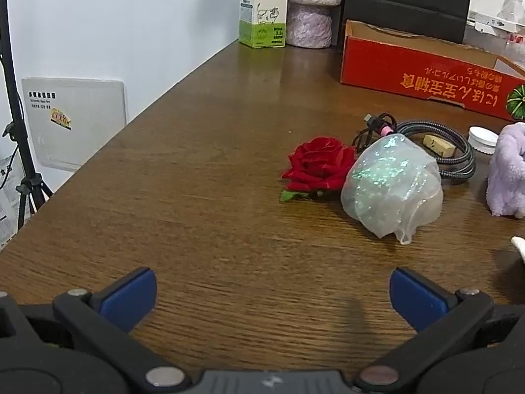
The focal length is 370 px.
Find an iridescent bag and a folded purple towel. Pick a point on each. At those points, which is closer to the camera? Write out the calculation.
Iridescent bag: pixel (393, 186), depth ≈ 19.9 cm
Folded purple towel: pixel (516, 167), depth ≈ 23.2 cm
Comparison: 19.9 < 23.2
Answer: iridescent bag
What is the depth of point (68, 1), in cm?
82.0
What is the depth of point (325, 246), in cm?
21.9
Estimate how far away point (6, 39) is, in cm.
52.2
